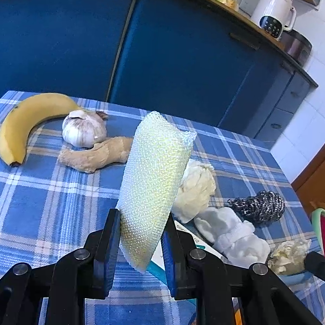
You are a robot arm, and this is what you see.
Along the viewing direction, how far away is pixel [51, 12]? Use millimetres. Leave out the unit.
260
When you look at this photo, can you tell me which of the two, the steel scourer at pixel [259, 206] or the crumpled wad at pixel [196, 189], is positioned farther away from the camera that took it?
steel scourer
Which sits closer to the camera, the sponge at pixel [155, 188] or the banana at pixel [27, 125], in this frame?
sponge
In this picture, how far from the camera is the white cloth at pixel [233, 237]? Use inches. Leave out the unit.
6.8
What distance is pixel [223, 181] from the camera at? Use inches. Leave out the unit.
11.1
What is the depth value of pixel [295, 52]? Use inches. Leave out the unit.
35.2
